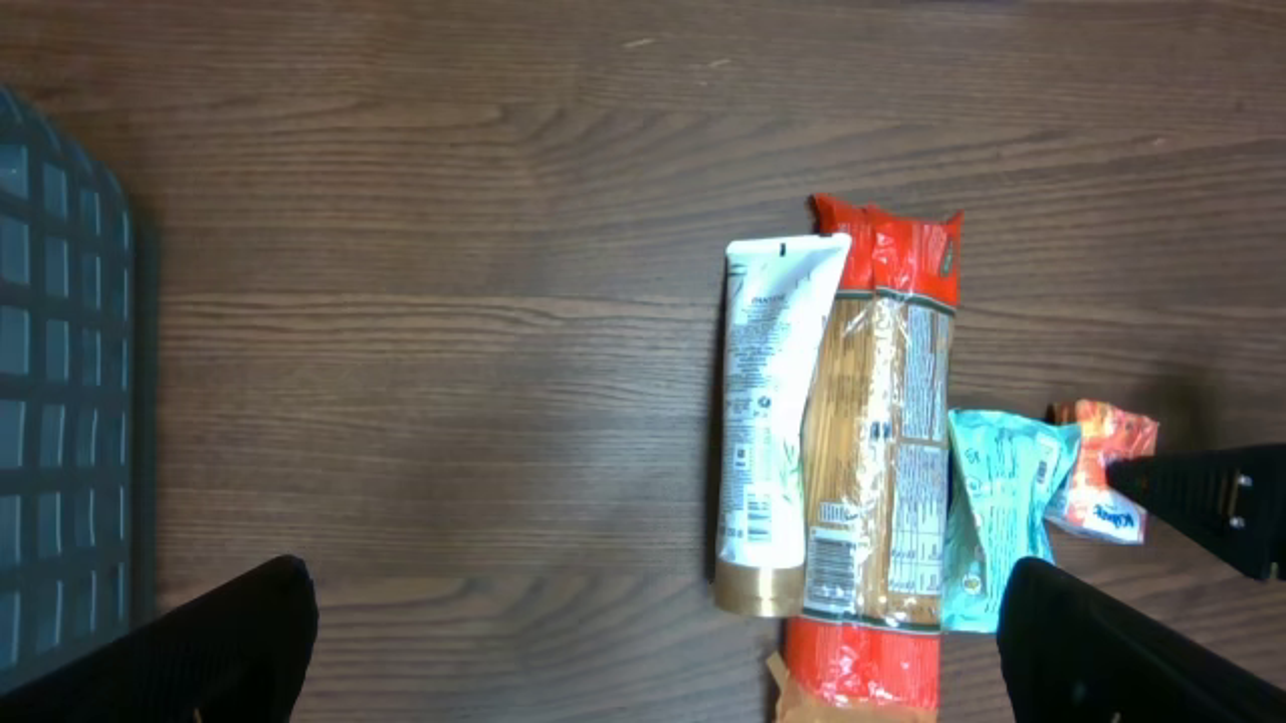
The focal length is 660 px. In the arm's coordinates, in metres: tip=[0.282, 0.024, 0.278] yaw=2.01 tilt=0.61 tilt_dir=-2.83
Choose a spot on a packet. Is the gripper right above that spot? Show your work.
Packet: at (1092, 511)
Where the gripper would land: (598, 495)
Gap right in the image ≈ 0.282 m
Gap up in the image ≈ -0.007 m
Image right, in the arm's axes = (cos(yaw), sin(yaw)) = (cos(2.01), sin(2.01)) = (-0.425, 0.905)
Image up, in the arm's axes = (-sin(yaw), cos(yaw)) = (-0.905, -0.425)
Move = gap right · image right + gap up · image up = 0.282 · (-0.425, 0.905) + (-0.007) · (-0.905, -0.425) = (-0.114, 0.258) m
Goal = tip + move = (0.282, 0.024) + (-0.114, 0.258) = (0.168, 0.282) m
Distance to move = √((-0.114)² + 0.258²) = 0.282 m
Lined up (within 0.02 m)? 0.282 ≥ 0.02, so no
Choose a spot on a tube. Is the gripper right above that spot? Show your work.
Tube: at (784, 270)
Where the gripper would land: (598, 495)
Gap right in the image ≈ 0.102 m
Gap up in the image ≈ 0.128 m
Image right, in the arm's axes = (cos(yaw), sin(yaw)) = (cos(2.01), sin(2.01)) = (-0.425, 0.905)
Image up, in the arm's axes = (-sin(yaw), cos(yaw)) = (-0.905, -0.425)
Move = gap right · image right + gap up · image up = 0.102 · (-0.425, 0.905) + 0.128 · (-0.905, -0.425) = (-0.159, 0.038) m
Goal = tip + move = (0.282, 0.024) + (-0.159, 0.038) = (0.123, 0.062) m
Distance to move = √((-0.159)² + 0.038²) = 0.163 m
Lined up (within 0.02 m)? 0.163 ≥ 0.02, so no
